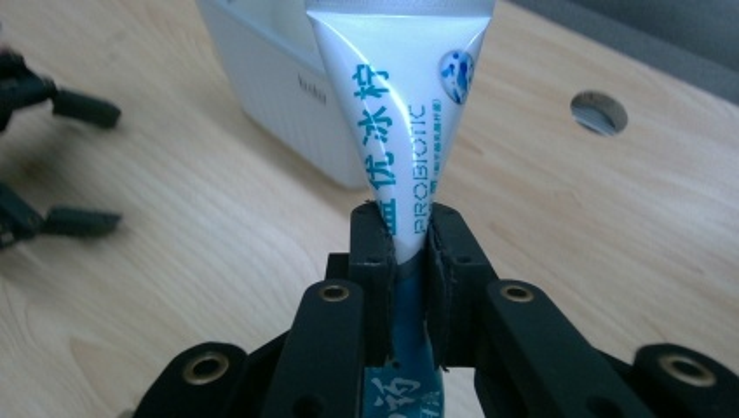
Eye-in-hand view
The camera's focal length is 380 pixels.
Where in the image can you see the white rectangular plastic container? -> (279, 96)
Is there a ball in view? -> No
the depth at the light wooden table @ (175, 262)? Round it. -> 26cm
